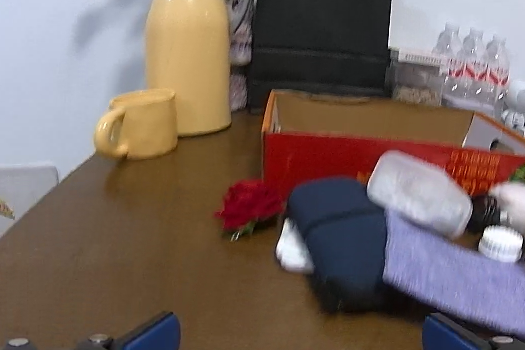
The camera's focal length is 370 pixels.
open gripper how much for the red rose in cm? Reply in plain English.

In reality, the red rose is 5.1 centimeters wide.

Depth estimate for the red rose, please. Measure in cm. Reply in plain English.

The red rose lies at roughly 29.3 centimeters from the camera.

